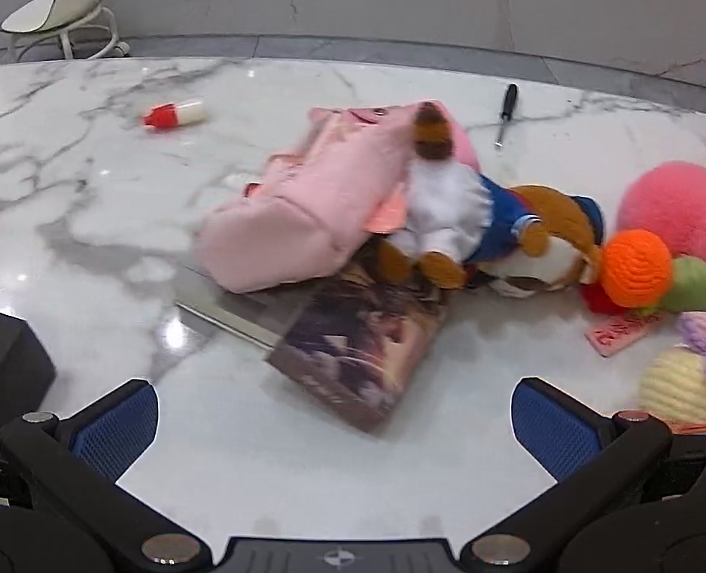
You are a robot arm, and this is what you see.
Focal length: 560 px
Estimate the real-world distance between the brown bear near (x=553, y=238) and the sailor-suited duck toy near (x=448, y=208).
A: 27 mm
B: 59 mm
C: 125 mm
B
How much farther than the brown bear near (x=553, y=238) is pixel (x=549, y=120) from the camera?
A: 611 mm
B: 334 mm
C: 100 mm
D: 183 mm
D
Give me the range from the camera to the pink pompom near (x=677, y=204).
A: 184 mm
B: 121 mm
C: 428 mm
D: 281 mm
D
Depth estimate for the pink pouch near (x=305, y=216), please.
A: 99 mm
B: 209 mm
B
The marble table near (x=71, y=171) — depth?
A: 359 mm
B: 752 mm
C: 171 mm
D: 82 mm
A
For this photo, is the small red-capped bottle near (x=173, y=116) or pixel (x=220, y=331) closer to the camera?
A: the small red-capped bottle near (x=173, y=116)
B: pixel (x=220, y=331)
B
